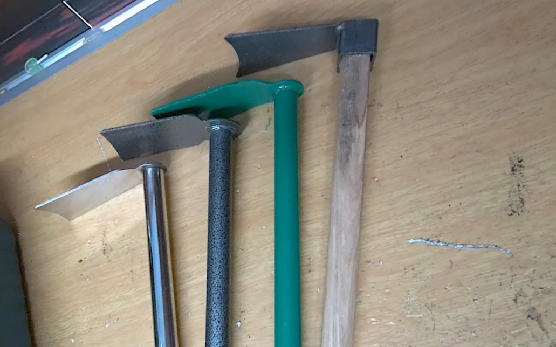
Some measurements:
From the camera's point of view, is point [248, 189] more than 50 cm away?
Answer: No
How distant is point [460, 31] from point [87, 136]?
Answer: They're about 39.1 cm apart.
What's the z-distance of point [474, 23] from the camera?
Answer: Maybe 36.0 cm.
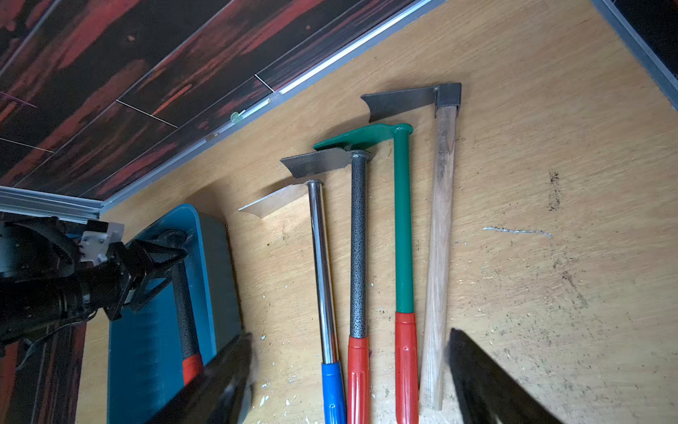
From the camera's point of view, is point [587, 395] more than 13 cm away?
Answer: Yes
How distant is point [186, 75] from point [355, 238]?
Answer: They're about 40.5 cm apart.
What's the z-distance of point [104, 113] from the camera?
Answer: Maybe 44.7 cm.
